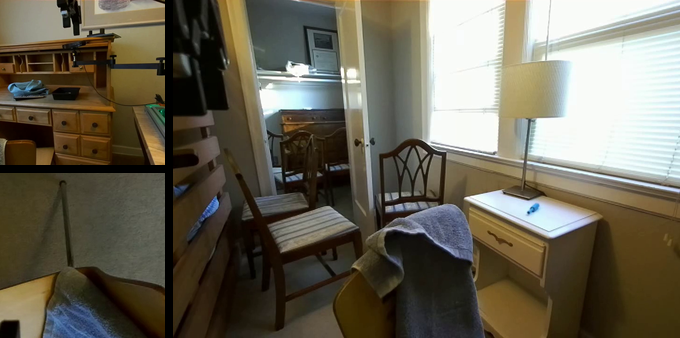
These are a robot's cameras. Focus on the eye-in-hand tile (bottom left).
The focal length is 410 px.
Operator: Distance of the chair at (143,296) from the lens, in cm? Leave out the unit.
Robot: 56.8
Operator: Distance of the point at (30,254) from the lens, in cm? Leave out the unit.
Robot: 123.6
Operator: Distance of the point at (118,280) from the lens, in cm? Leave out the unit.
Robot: 64.8
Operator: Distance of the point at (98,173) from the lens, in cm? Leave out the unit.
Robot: 120.1
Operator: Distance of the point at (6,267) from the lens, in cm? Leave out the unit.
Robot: 123.7
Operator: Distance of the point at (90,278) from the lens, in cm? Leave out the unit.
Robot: 80.6
